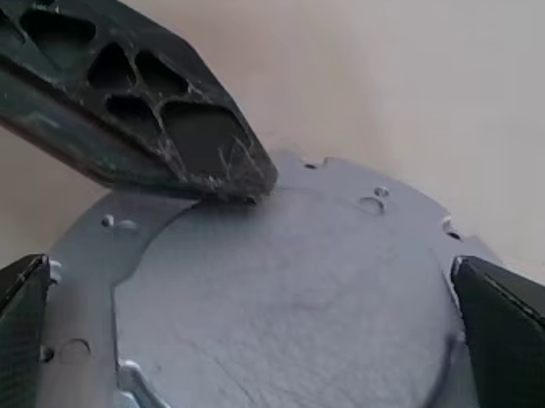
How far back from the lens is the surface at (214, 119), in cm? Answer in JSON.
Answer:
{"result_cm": 10.2}
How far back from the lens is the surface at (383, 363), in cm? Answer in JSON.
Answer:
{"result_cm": 9.6}
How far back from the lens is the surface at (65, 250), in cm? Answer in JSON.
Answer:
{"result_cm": 10.4}
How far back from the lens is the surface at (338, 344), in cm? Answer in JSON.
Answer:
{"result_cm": 9.7}
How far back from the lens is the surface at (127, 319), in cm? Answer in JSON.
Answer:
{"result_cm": 9.4}
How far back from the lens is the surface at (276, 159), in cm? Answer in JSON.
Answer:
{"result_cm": 12.2}
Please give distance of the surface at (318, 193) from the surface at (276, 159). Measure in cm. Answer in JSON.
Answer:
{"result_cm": 1.3}
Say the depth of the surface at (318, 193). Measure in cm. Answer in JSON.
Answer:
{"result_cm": 11.4}
